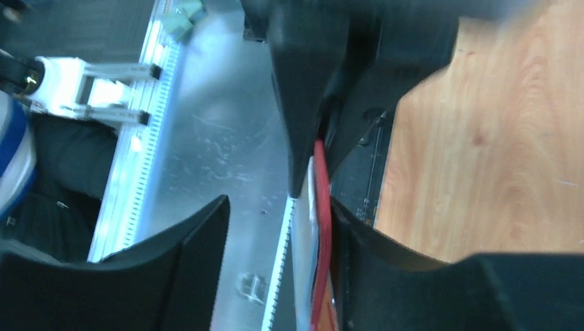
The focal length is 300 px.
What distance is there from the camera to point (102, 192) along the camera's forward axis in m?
0.749

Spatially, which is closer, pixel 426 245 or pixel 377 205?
pixel 426 245

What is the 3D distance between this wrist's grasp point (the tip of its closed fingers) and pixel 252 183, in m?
0.390

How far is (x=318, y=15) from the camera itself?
8.0 cm

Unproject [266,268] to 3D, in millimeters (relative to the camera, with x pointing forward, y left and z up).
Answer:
(496, 37, -175)

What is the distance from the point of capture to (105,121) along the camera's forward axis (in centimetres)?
72.8

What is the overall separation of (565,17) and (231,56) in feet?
1.736

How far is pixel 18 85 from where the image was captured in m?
0.703

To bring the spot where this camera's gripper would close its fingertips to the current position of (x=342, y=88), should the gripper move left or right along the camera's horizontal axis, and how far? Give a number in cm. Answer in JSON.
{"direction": "right", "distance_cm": 2.6}

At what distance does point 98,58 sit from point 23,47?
115.1 centimetres

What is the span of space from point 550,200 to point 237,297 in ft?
1.560

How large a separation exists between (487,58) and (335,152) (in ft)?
1.331

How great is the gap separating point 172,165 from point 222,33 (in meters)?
0.298

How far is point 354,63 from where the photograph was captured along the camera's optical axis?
0.100 m

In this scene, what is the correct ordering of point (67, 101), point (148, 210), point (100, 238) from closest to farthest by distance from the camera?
point (148, 210), point (100, 238), point (67, 101)

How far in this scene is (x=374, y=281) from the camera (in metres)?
0.066

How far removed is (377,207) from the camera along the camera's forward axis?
0.444m

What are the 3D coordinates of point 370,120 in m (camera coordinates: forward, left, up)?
(0.121, -0.033, 0.018)

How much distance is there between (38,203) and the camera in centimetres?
81.8

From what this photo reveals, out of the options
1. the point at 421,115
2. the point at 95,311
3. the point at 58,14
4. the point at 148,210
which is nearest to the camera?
the point at 95,311

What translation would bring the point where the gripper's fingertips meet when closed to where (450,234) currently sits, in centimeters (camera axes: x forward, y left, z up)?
(25.0, -22.4, -7.7)

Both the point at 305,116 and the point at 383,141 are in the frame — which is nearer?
the point at 305,116

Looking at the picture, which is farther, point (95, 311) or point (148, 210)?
point (148, 210)

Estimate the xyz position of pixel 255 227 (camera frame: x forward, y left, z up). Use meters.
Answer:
(0.516, 0.058, -0.111)

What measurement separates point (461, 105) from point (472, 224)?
166 mm

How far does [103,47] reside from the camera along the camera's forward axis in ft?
7.102

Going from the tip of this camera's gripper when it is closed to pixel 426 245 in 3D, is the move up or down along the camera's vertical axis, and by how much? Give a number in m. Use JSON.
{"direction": "down", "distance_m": 0.094}
